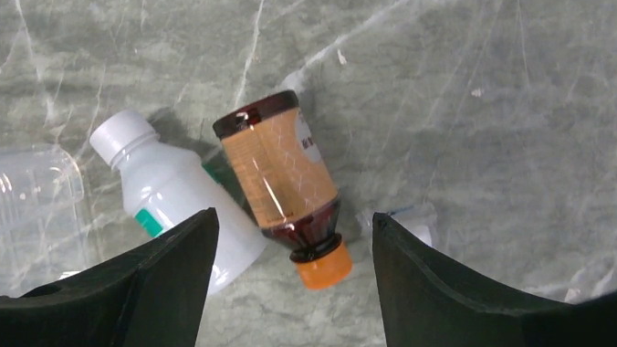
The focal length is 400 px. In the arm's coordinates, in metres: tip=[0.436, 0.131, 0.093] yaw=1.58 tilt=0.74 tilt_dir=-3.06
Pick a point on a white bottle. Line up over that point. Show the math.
White bottle: pixel (170, 187)
Where the gripper would land: (300, 199)
Gap right in the picture: about -0.062 m
Gap up in the picture: about 0.005 m
Picture right, in the arm's axes = (cos(yaw), sin(yaw)) = (cos(1.58), sin(1.58)) = (-0.009, 1.000)
Picture up, in the arm's axes = (-sin(yaw), cos(yaw)) = (-1.000, -0.009)
Move = gap right * picture right + gap up * picture up = -0.062 * (-0.009, 1.000) + 0.005 * (-1.000, -0.009) = (-0.004, -0.062) m
Target = tip + move = (0.436, 0.131) + (-0.004, -0.062) = (0.432, 0.069) m
Distance to move = sqrt((-0.004)^2 + (-0.062)^2) = 0.062 m
Lined up before the move (within 0.02 m)? 0.062 >= 0.02, so no
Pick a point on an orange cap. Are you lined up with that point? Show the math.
Orange cap: pixel (323, 272)
Where the gripper would land: (300, 199)
Gap right in the picture: about 0.012 m
Gap up in the picture: about -0.039 m
Picture right, in the arm's axes = (cos(yaw), sin(yaw)) = (cos(1.58), sin(1.58)) = (-0.009, 1.000)
Picture up, in the arm's axes = (-sin(yaw), cos(yaw)) = (-1.000, -0.009)
Move = gap right * picture right + gap up * picture up = 0.012 * (-0.009, 1.000) + (-0.039) * (-1.000, -0.009) = (0.039, 0.012) m
Target = tip + move = (0.436, 0.131) + (0.039, 0.012) = (0.475, 0.143) m
Distance to move = sqrt(0.039^2 + 0.012^2) = 0.041 m
Lined up (within 0.02 m)? 0.041 >= 0.02, so no
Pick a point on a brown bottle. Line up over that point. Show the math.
Brown bottle: pixel (264, 134)
Where the gripper would land: (300, 199)
Gap right in the picture: about -0.017 m
Gap up in the picture: about 0.030 m
Picture right, in the arm's axes = (cos(yaw), sin(yaw)) = (cos(1.58), sin(1.58)) = (-0.009, 1.000)
Picture up, in the arm's axes = (-sin(yaw), cos(yaw)) = (-1.000, -0.009)
Move = gap right * picture right + gap up * picture up = -0.017 * (-0.009, 1.000) + 0.030 * (-1.000, -0.009) = (-0.030, -0.017) m
Target = tip + move = (0.436, 0.131) + (-0.030, -0.017) = (0.406, 0.114) m
Distance to move = sqrt((-0.030)^2 + (-0.017)^2) = 0.034 m
Lined up before the move (within 0.02 m)? 0.034 >= 0.02, so no
